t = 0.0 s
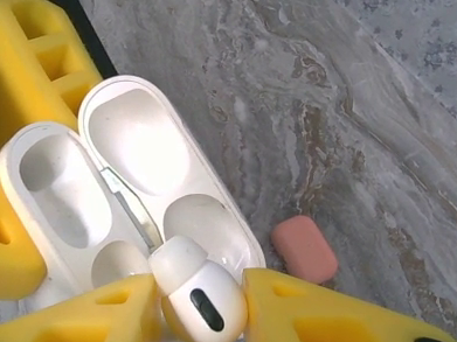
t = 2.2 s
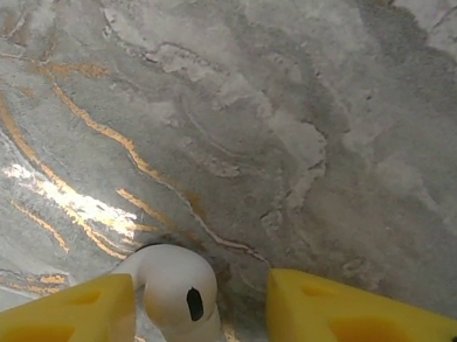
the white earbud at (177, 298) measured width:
0.6 inches
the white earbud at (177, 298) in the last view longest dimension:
1.0 inches
